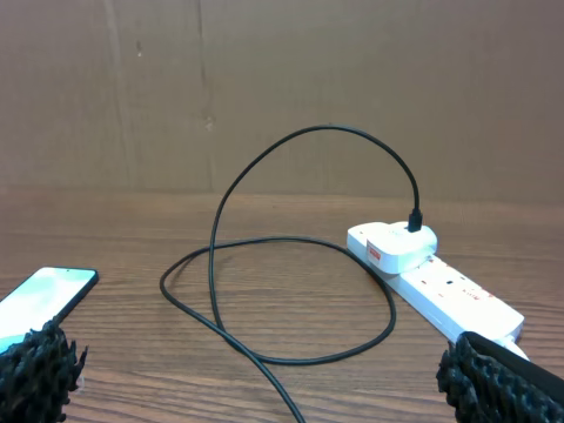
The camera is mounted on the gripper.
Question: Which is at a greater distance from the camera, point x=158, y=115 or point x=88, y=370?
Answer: Point x=158, y=115.

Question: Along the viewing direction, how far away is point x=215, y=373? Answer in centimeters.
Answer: 31.1 cm.

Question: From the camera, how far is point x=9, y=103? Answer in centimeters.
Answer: 61.6 cm.

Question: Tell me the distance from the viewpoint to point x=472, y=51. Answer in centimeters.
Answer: 52.7 cm.

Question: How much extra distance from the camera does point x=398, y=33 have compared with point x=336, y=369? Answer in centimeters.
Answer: 21.1 cm.

